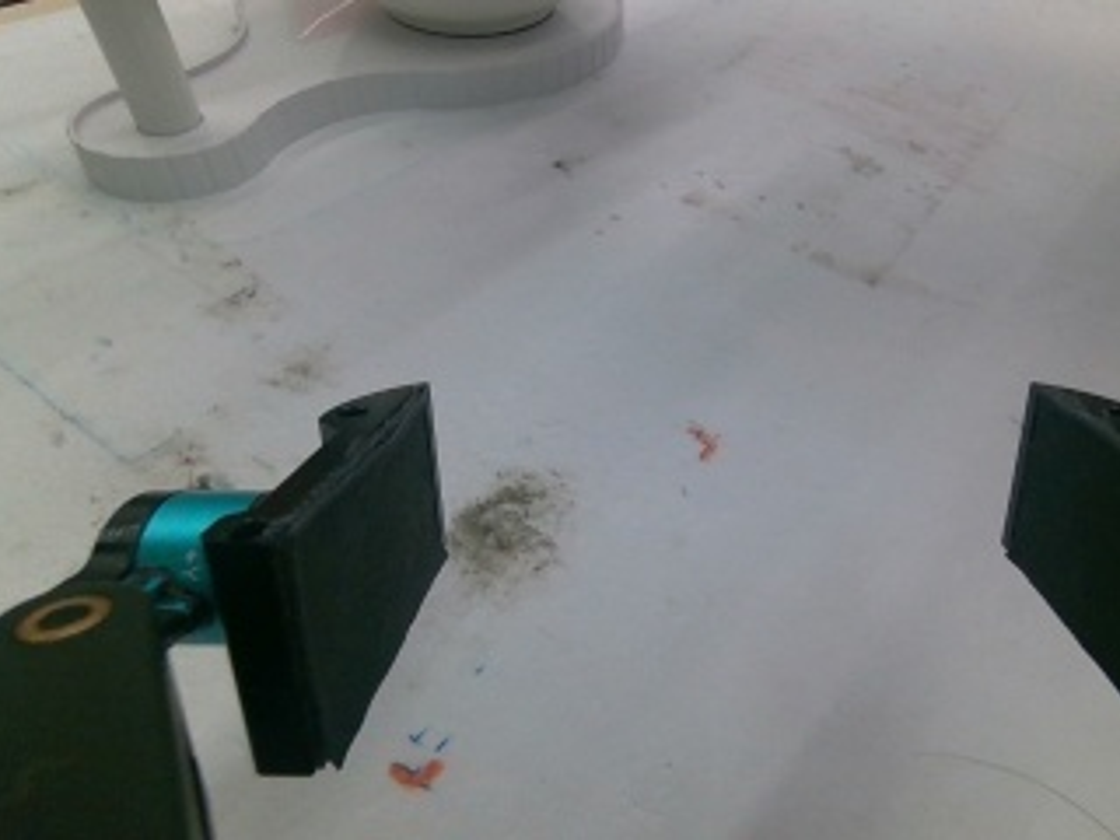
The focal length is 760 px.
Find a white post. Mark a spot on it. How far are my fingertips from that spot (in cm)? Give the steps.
Where the fingertips would meet: pixel (723, 470), depth ≈ 11.4 cm
White post: pixel (159, 64), depth ≈ 23.7 cm
Ahead = object depth − fingertip depth = 23.7 − 11.4 = 12.3 cm
Right of the fingertips ≈ -16.7 cm
Down from the fingertips ≈ -11.9 cm
Total distance = √(ahead² + right² + down²) = √(12.3² + (-16.7)² + (-11.9)²) = 23.9 cm
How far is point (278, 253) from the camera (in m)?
0.23
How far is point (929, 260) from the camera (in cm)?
25.7
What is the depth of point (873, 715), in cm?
15.0
